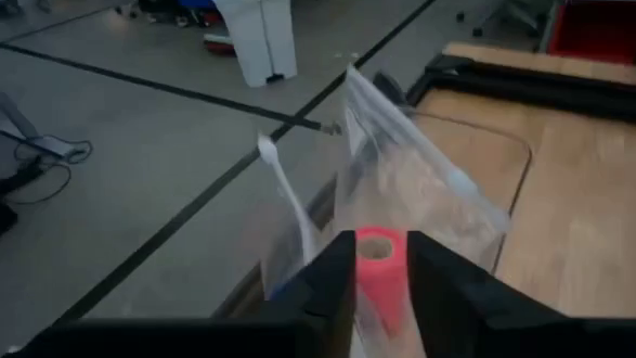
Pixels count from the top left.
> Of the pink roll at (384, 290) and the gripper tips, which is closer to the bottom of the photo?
The pink roll at (384, 290).
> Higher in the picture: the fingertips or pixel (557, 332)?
The fingertips.
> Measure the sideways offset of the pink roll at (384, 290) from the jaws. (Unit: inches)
right: 0.5
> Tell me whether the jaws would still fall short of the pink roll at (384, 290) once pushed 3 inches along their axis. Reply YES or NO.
YES.
